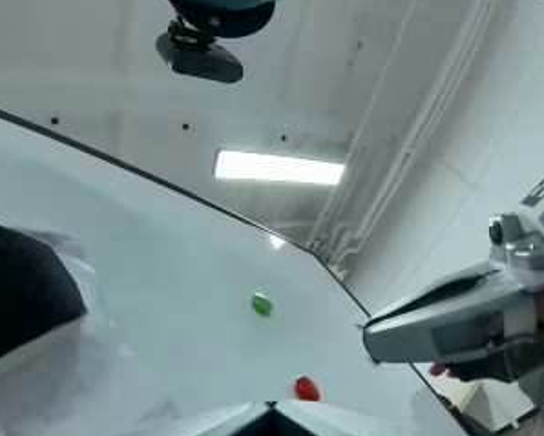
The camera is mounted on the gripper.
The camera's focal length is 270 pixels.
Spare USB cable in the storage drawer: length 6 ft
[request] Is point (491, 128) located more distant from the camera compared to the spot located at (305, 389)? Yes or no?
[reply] yes
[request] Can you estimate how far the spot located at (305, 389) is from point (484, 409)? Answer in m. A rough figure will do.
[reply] I'd say 3.4 m.
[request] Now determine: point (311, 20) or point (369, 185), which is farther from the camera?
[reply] point (369, 185)
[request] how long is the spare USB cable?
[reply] 6 ft
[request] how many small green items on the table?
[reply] One
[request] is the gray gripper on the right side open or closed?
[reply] Looks closed
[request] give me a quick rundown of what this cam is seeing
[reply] The view is tilted over a white table with a small green item and a small red item on it. A gray robot gripper reaches in from the right, and there's a black object with white material around it on the left. Behind the table are a pale wall or ceiling with pipes and a bright rectangular light.
